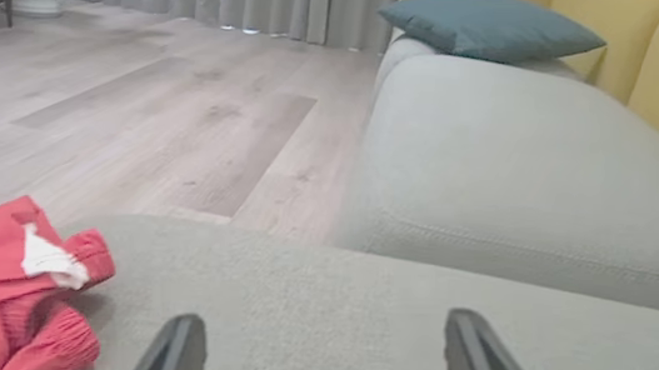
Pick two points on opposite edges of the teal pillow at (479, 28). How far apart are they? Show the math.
Real size ~ 53.9 cm
Endpoints: (397, 26), (592, 31)
Size in the image = sqrt((592 - 397)**2 + (31 - 26)**2) = 195 px
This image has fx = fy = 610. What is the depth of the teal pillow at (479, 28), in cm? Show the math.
Distance = focal length * real size / size in the image = 610 * 53.9 / 195 = 168.6 cm
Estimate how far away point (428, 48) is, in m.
1.698
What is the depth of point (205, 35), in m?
3.281
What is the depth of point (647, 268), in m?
0.627
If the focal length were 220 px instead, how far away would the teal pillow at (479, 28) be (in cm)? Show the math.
Distance = focal length * real size / size in the image = 220 * 53.9 / 195 = 60.8 cm
